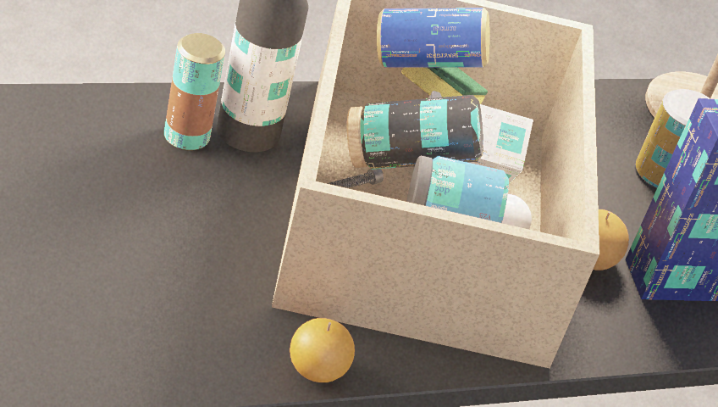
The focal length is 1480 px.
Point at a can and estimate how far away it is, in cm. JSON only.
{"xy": [433, 37], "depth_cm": 164.5}
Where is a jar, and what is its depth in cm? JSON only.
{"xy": [415, 131], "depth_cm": 160.5}
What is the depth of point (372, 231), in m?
1.460
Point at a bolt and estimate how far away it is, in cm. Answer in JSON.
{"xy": [361, 179], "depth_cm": 169.9}
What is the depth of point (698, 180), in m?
1.550
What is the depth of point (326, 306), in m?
1.535
